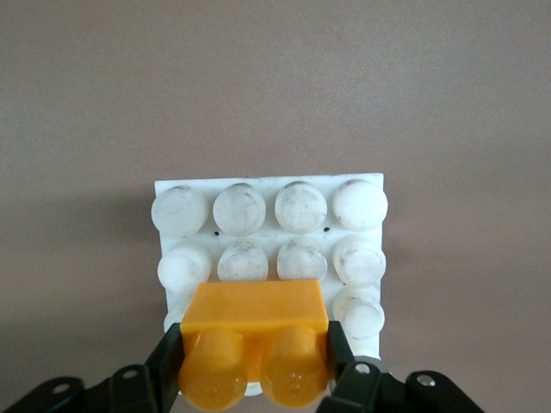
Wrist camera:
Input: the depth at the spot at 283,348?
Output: 127 mm
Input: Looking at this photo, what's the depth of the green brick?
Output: I can't find the green brick in this picture.
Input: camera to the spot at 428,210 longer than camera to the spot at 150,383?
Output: yep
